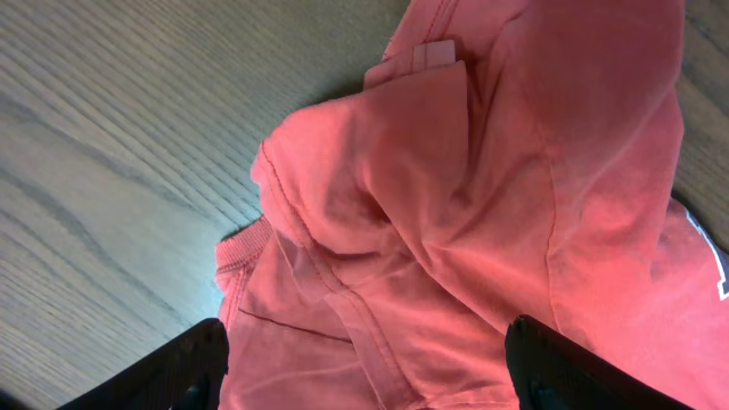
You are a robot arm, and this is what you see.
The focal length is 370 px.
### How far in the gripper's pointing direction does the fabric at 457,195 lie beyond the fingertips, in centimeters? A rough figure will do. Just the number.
8

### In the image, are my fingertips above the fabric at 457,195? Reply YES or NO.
NO.

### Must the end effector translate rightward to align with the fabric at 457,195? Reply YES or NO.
YES.

